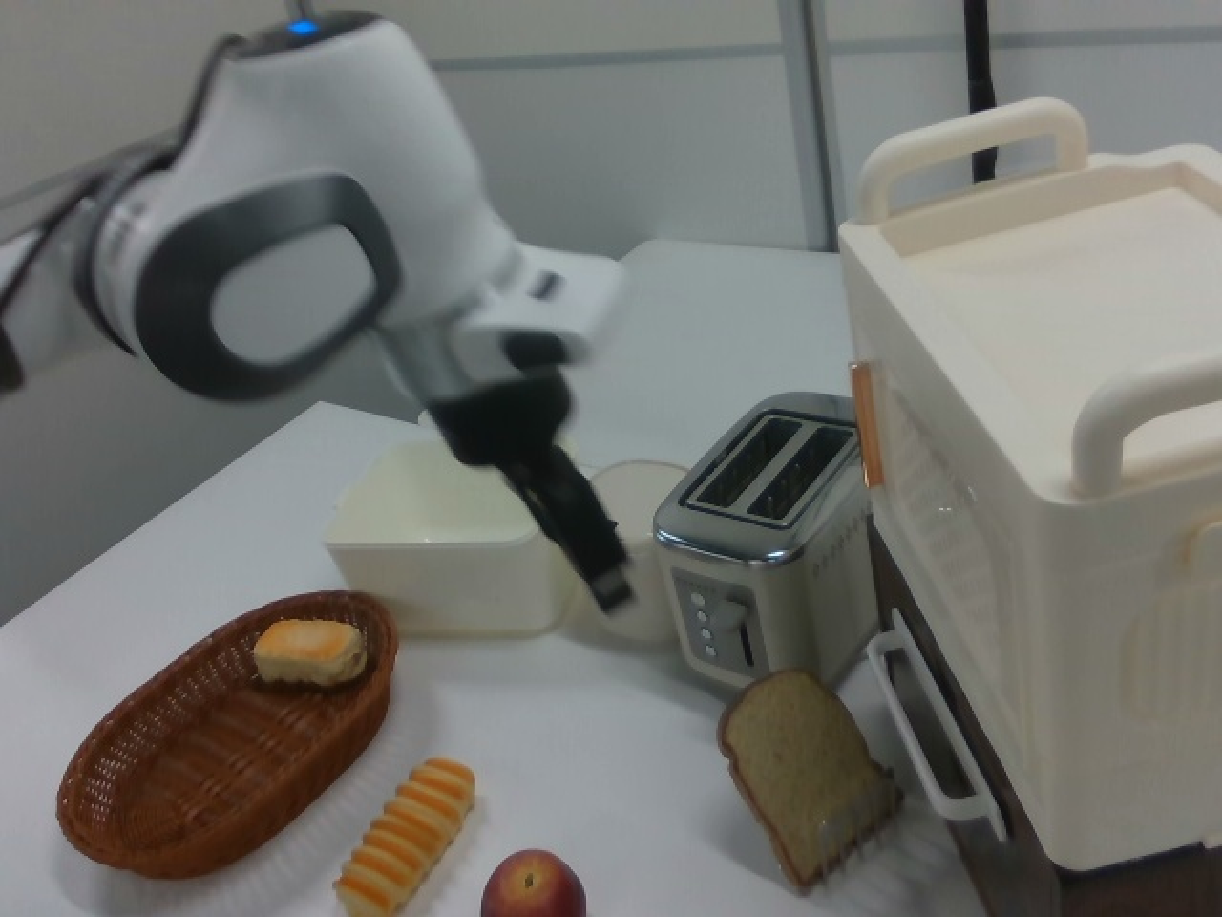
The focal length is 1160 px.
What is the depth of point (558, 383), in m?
0.616
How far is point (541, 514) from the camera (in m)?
0.638
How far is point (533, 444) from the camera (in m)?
0.609
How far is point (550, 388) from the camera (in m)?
0.609
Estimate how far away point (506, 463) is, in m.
0.612
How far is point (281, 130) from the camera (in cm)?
48.5
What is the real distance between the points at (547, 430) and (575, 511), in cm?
4.6
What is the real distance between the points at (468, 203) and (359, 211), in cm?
6.2
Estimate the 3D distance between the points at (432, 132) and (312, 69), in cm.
6.0
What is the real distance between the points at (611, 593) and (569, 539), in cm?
6.1
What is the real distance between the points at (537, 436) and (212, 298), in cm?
19.2
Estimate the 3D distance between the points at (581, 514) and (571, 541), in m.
0.015
